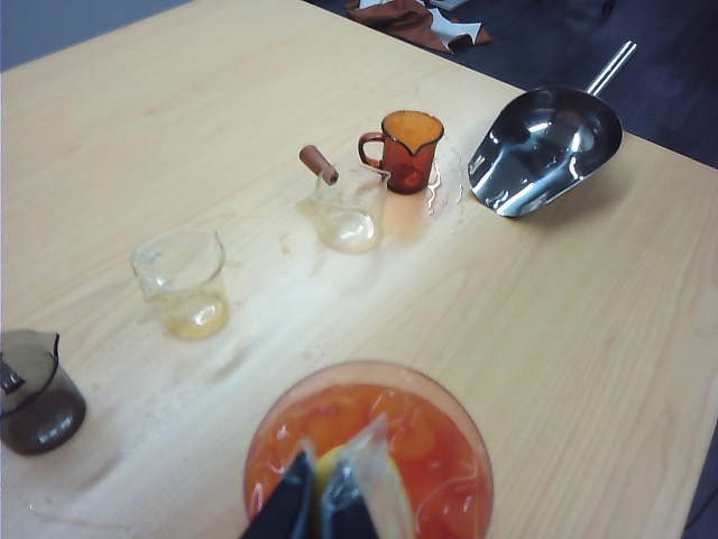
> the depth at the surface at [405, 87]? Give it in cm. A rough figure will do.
64 cm
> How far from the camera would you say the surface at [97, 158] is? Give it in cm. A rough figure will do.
51 cm
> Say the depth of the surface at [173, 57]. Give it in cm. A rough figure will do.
65 cm
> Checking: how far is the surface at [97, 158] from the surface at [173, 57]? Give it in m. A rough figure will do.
0.21 m
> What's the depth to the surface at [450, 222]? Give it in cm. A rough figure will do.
48 cm
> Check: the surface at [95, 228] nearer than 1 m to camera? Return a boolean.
true
